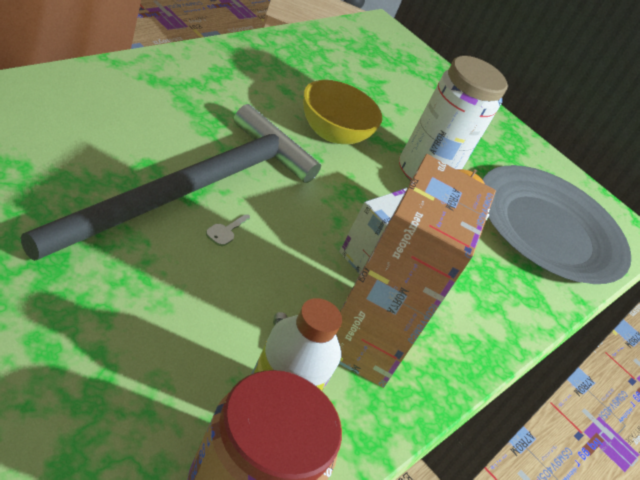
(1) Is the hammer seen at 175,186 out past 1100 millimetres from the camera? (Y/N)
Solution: N
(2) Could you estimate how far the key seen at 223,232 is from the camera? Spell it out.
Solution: Seven hundred thirty-seven millimetres
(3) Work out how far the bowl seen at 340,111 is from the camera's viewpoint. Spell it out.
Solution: Nine hundred forty-four millimetres
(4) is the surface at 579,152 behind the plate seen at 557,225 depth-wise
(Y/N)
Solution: Y
